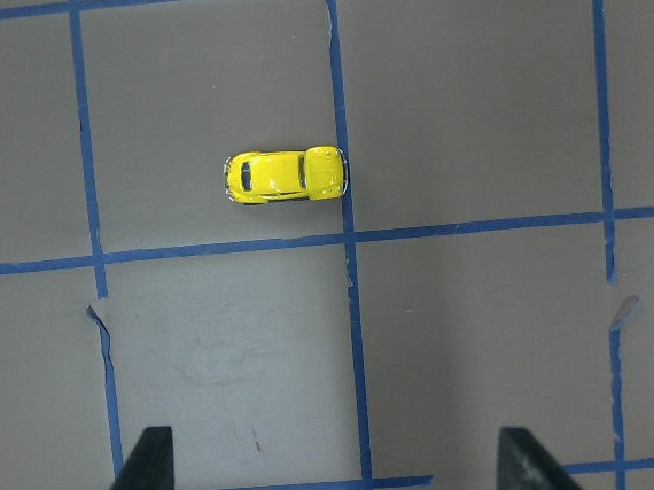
Question: To grab the yellow beetle car, do I steer left or right?
Answer: Left

Question: would 20cm of forward travel leave the gripper short of the yellow beetle car
Return a boolean.
Answer: True

Question: Looking at this wrist-camera photo, should the end effector go up or down to be pointed right at the yellow beetle car?
Answer: Up

